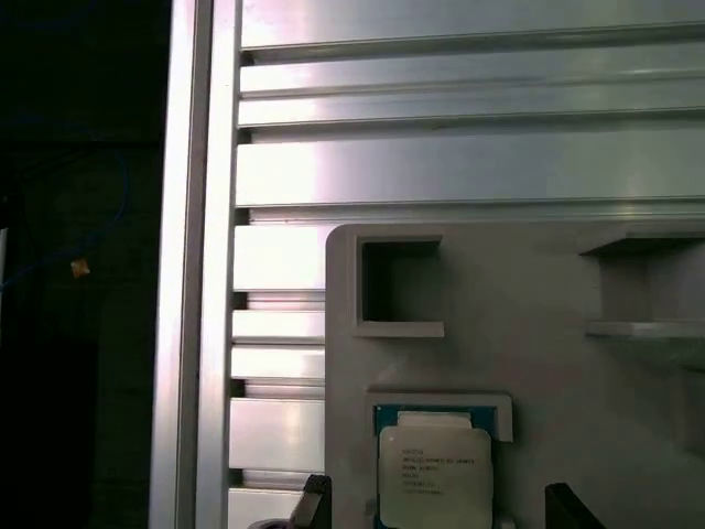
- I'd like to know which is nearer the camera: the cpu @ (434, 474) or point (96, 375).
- The cpu @ (434, 474).
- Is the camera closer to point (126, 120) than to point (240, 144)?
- No.
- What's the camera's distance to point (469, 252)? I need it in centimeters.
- 18.8 cm.
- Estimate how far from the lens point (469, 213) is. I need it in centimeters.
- 18.9 cm.
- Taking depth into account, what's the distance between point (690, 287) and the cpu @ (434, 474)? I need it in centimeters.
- 12.6 cm.
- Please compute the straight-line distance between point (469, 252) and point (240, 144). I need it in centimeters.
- 11.4 cm.
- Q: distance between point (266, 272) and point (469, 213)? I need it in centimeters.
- 9.3 cm.
